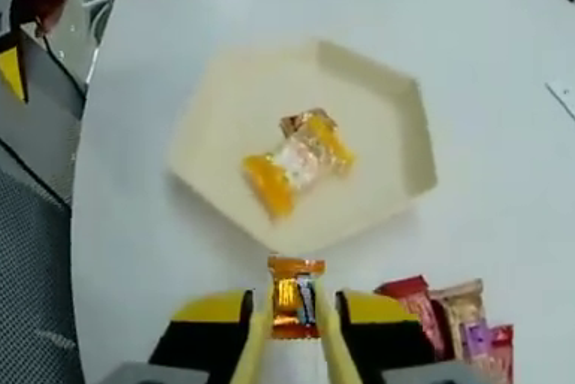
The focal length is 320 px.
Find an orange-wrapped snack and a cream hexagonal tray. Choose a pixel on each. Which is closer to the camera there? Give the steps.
Orange-wrapped snack: at (311, 154), depth ≈ 23.5 cm
Cream hexagonal tray: at (251, 87), depth ≈ 30.0 cm
Compare the depths: 23.5 < 30.0
Closer to the camera: orange-wrapped snack
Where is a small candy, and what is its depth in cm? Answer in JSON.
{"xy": [411, 292], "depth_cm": 18.0}
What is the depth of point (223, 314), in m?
0.085
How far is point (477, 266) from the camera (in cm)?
19.7
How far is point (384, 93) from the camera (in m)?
0.288
